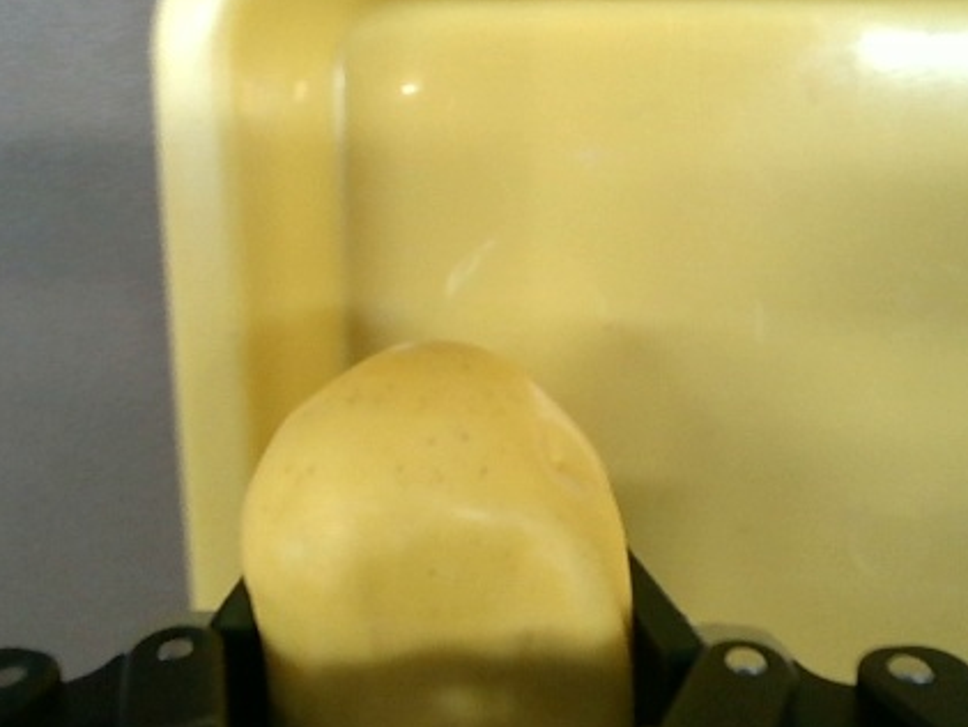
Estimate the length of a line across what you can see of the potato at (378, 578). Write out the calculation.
Actual size: about 5.4 cm
Endpoints: (244, 578), (628, 578)
Apparent size = 628 - 244 = 384 px
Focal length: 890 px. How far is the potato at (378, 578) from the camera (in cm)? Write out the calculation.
Depth = focal length * actual size / apparent size = 890 * 5.4 / 384 = 12.5 cm
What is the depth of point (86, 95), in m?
0.194
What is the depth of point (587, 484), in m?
0.130
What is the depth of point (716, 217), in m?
0.180
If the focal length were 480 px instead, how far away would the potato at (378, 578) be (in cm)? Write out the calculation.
Depth = focal length * actual size / apparent size = 480 * 5.4 / 384 = 6.8 cm
